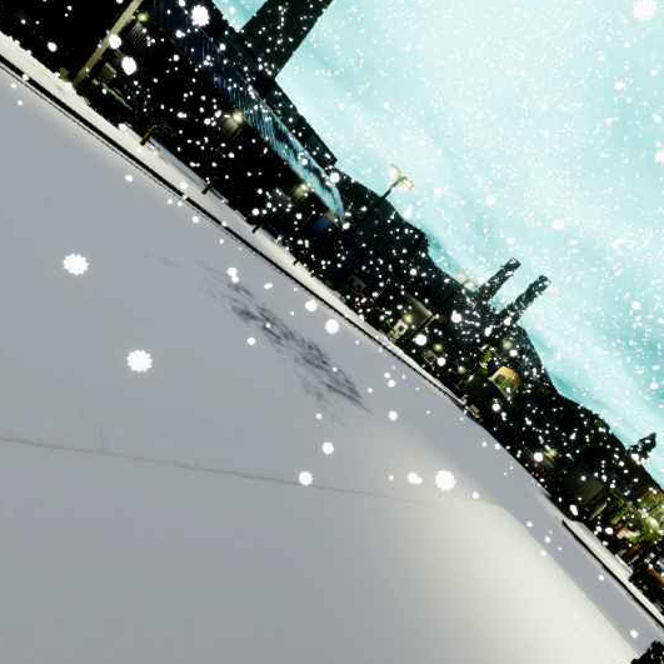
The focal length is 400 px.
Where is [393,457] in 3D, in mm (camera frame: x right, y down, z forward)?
(1595, 3226, 10337)

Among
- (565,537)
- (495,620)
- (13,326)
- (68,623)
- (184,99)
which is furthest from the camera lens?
(184,99)

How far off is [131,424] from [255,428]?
227 cm

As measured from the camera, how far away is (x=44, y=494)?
2.74 meters

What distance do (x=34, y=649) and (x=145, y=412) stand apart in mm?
2696

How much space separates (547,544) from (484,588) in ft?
40.2

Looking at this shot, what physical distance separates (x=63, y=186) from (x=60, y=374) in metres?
6.10

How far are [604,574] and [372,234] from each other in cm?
3226

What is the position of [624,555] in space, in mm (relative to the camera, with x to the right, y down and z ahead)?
(30589, 23350, 41131)

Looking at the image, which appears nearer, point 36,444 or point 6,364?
point 36,444

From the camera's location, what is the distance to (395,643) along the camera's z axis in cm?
416

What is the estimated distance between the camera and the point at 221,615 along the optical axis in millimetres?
2986

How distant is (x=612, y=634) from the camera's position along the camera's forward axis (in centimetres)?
1134

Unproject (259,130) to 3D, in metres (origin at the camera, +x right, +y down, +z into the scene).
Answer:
(-5.60, -15.66, 31.10)

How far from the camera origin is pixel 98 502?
299cm

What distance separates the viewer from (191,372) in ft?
20.2

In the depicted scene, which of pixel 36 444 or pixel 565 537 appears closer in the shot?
pixel 36 444

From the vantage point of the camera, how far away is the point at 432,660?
4358mm

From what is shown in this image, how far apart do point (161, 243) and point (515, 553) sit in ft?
40.5

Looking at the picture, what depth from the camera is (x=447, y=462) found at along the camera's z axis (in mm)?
14915

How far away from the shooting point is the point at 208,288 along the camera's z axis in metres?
10.2

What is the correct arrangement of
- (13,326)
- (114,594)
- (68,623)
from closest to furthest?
(68,623)
(114,594)
(13,326)

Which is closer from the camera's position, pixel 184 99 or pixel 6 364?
pixel 6 364
